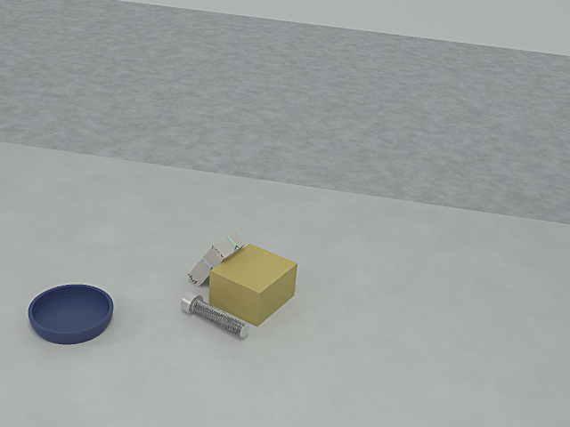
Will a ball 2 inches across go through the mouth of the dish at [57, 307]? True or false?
true
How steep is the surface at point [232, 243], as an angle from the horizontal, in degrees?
roughly 33°
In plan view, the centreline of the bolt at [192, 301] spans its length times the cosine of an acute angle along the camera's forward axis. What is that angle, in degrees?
roughly 56°
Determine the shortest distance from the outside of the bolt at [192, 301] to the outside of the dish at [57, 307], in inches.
roughly 3 inches
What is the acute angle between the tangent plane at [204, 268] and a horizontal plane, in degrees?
roughly 90°
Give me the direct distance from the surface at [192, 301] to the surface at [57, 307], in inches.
roughly 6 inches
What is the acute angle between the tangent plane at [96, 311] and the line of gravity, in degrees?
roughly 90°
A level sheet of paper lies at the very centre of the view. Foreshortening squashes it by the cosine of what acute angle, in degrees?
roughly 61°
